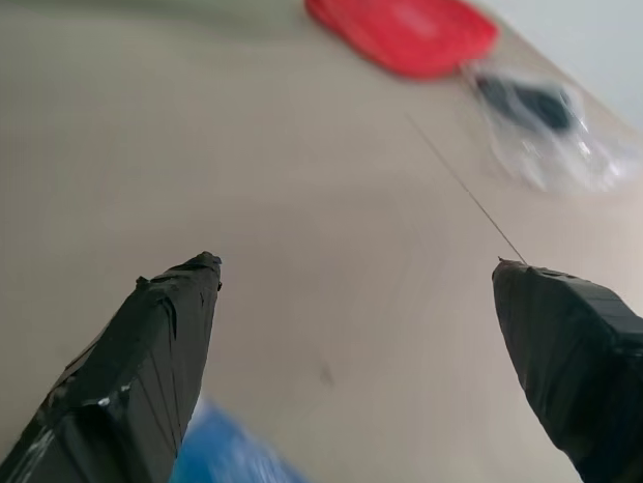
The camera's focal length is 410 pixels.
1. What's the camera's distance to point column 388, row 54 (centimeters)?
It's about 48.4 centimeters away.
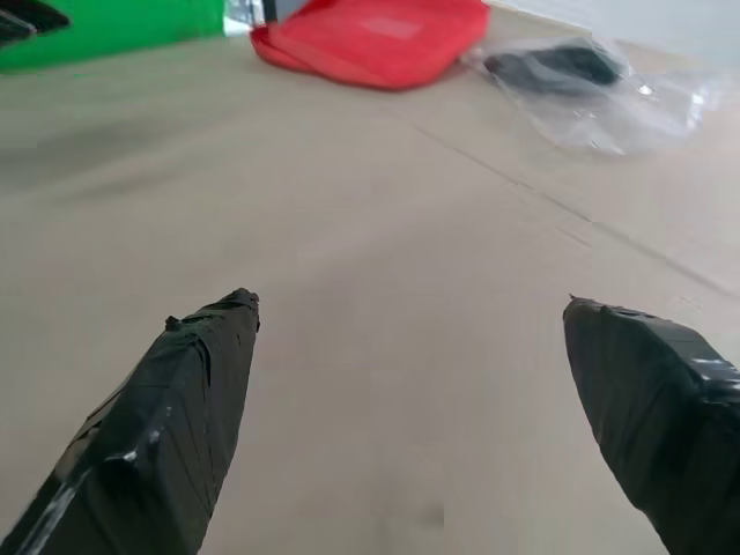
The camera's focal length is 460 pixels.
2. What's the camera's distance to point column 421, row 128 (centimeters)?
It's about 39.7 centimeters away.
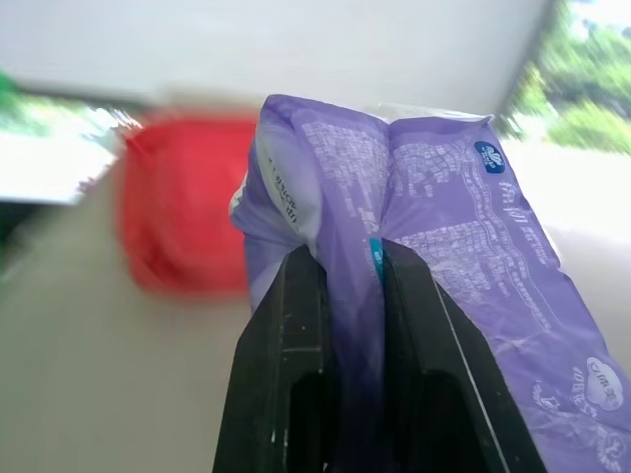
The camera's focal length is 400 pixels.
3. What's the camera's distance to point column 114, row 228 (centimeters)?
It's about 32.5 centimeters away.
